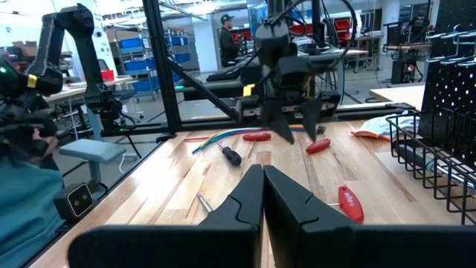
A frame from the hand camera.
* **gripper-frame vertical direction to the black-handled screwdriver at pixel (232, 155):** down
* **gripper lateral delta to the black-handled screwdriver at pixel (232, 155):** 25 millimeters left
